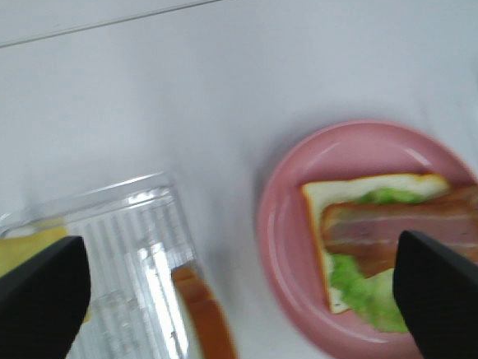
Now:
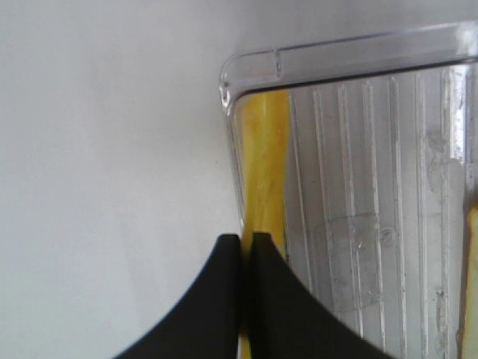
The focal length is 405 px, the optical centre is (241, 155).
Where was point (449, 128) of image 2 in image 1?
[149, 235]
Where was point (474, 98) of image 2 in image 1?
[157, 218]
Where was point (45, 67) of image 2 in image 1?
out of view
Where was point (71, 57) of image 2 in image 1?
out of view
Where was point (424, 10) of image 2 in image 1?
[120, 182]
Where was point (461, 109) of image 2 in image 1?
[152, 224]
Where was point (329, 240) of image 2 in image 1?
[99, 313]
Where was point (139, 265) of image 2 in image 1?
out of view
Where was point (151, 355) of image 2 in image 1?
on the gripper
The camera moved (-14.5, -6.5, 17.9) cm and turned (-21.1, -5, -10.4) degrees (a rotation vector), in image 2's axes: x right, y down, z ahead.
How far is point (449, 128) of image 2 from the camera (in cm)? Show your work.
Match in image 1: (149, 235)
Lens distortion: small
Without the rotation = (149, 235) rotated by (21.1, 5, 10.4) degrees = (186, 70)
Parallax in x = 186 − 449 = -263 px
Pixels from centre = 186 − 241 = -55 px
Depth = (focal length × move right − pixels from centre × move ahead) / parallax = (405 × (-14.5) − (-55) × 17.9) / (-263) = (-5872.5 − (-984.5)) / (-263) = -4888 / (-263) = 18.6 cm
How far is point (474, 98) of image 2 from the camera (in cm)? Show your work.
Match in image 1: (157, 218)
Lens distortion: small
Without the rotation = (157, 218) rotated by (21.1, 5, 10.4) degrees = (196, 55)
Parallax in x = 196 − 474 = -278 px
Pixels from centre = 196 − 241 = -45 px
Depth = (focal length × move right − pixels from centre × move ahead) / parallax = (405 × (-14.5) − (-45) × 17.9) / (-278) = (-5872.5 − (-805.5)) / (-278) = -5067 / (-278) = 18.2 cm
